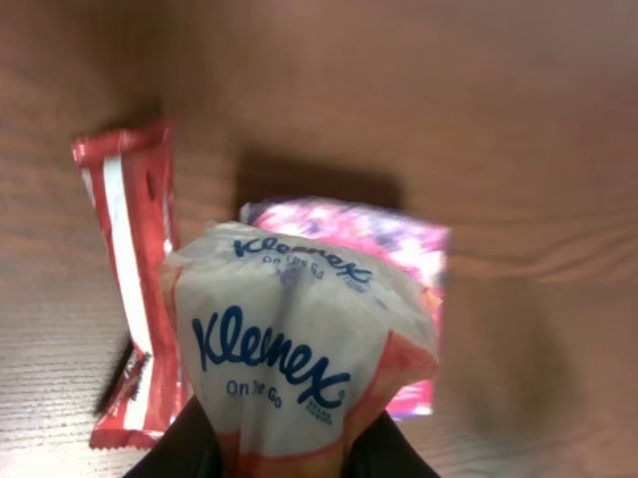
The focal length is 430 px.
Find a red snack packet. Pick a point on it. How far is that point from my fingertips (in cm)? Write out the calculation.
Where the fingertips would meet: at (268, 392), depth ≈ 9.5 cm
Red snack packet: at (122, 158), depth ≈ 21.4 cm
Forward = object depth - fingertip depth = 21.4 - 9.5 = 11.9 cm
Right of the fingertips ≈ -7.3 cm
Down from the fingertips ≈ -7.4 cm
Total distance = √(forward² + right² + down²) = √(11.9² + (-7.3)² + (-7.4)²) = 15.8 cm
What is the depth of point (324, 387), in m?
0.07
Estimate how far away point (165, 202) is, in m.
0.22
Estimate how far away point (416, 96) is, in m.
0.31
